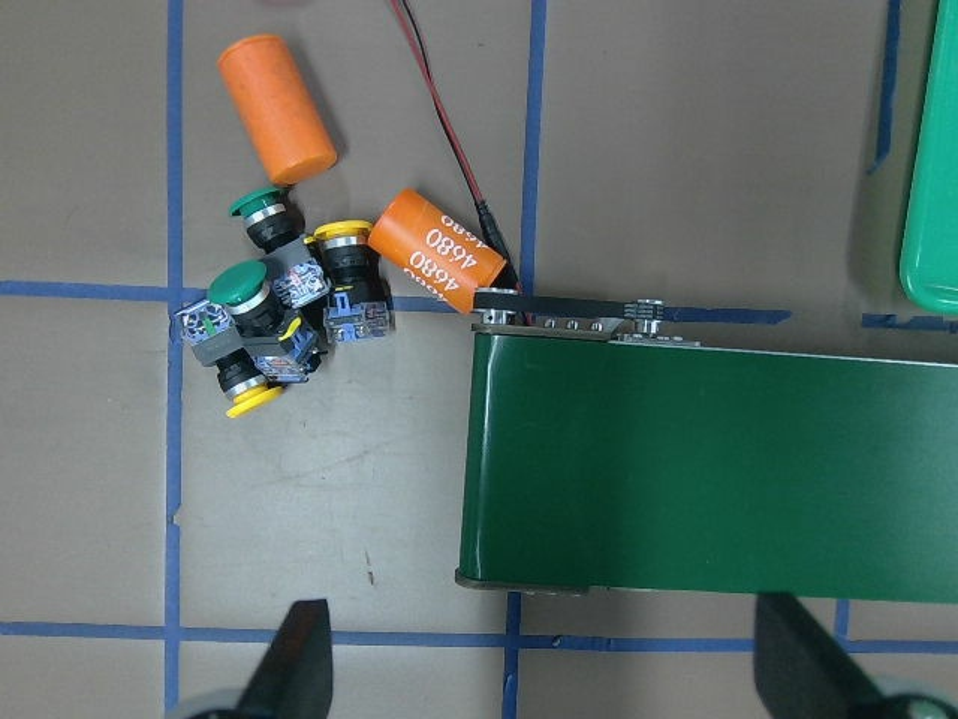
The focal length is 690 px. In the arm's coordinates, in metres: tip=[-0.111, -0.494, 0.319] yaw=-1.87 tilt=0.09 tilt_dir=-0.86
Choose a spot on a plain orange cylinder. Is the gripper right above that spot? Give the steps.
Plain orange cylinder: at (276, 107)
Where the gripper would land: (488, 443)
Gap right in the image ≈ -0.123 m
Gap up in the image ≈ 0.206 m
Image right, in the arm's axes = (cos(yaw), sin(yaw)) = (cos(-1.87), sin(-1.87)) = (-0.295, -0.956)
Image up, in the arm's axes = (-sin(yaw), cos(yaw)) = (0.956, -0.295)
Move = gap right · image right + gap up · image up = -0.123 · (-0.295, -0.956) + 0.206 · (0.956, -0.295) = (0.233, 0.057) m
New position = tip + move = (-0.111, -0.494) + (0.233, 0.057) = (0.122, -0.437) m
Length of the move = √(0.233² + 0.057²) = 0.240 m
Lined up (within 0.02 m)? 0.240 ≥ 0.02, so no
